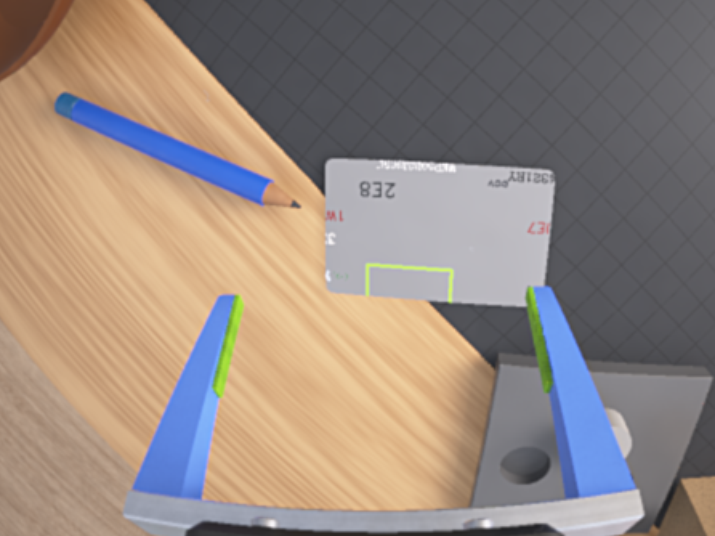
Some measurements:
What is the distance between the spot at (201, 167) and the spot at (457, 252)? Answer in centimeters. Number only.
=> 10.4
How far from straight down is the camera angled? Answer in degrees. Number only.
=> 22
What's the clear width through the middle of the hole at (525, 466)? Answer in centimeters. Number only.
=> 2.3
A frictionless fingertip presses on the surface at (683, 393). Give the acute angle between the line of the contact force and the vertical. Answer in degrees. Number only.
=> 0
